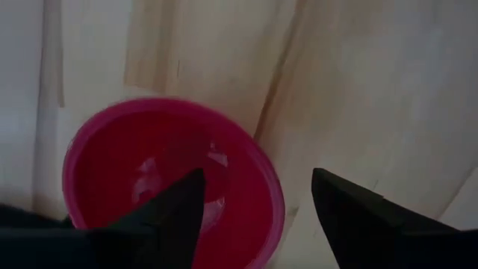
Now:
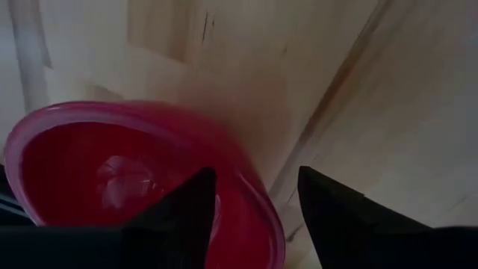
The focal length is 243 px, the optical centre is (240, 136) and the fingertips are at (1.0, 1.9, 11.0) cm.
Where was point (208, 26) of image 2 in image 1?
[180, 69]
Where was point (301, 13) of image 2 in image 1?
[237, 57]
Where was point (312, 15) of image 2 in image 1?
[244, 58]
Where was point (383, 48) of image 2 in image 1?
[291, 76]
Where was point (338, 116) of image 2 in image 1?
[274, 126]
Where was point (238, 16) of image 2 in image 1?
[199, 61]
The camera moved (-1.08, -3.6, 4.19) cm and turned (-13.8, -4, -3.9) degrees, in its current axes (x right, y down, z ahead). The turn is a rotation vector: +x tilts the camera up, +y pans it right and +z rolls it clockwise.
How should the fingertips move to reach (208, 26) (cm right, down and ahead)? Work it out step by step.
Same point in image 1: (180, 69)
Lens distortion: small
Without the rotation = (180, 69) rotated by (13.8, 4, 3.9) degrees = (200, -2)
Disparity in y = -2 - 26 = -28 px
Pixels from centre = -2 - 136 = -138 px
Depth = (focal length · move down - pixels from centre · move ahead) / disparity = (243 · (-3.6) - (-138) · 4.19) / (-28) = (-874.8 - (-578.22)) / (-28) = -296.58 / (-28) = 10.6 cm
Right of the camera = (x - centre x) · depth / focal length = (208 - 240) · 10.6 / 243 = -1.4 cm
Down from the camera = (y - centre y) · depth / focal length = (26 - 136) · 10.6 / 243 = -4.8 cm
From the fingertips = (right, down, depth) - fingertips = (-1.4, -4.8, 10.6) - (1.0, 1.9, 11.0) = (-2.4, -6.7, -0.4) cm
Would the fingertips close on that exact spot? no
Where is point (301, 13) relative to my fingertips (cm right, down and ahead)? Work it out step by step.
Same point in image 1: (237, 57)
Lens distortion: small
Without the rotation = (237, 57) rotated by (13.8, 4, 3.9) degrees = (263, -14)
Disparity in x = 263 - 301 = -38 px
Pixels from centre = 263 - 240 = 23 px
Depth = (focal length · move right - pixels from centre · move ahead) / disparity = (243 · (-1.08) - 23 · 4.19) / (-38) = (-262.44 - 96.37) / (-38) = -358.81 / (-38) = 9.4 cm
Right of the camera = (x - centre x) · depth / focal length = (301 - 240) · 9.4 / 243 = 2.4 cm
Down from the camera = (y - centre y) · depth / focal length = (13 - 136) · 9.4 / 243 = -4.8 cm
From the fingertips = (right, down, depth) - fingertips = (2.4, -4.8, 9.4) - (1.0, 1.9, 11.0) = (1.4, -6.7, -1.6) cm
Would the fingertips close on that exact spot? no
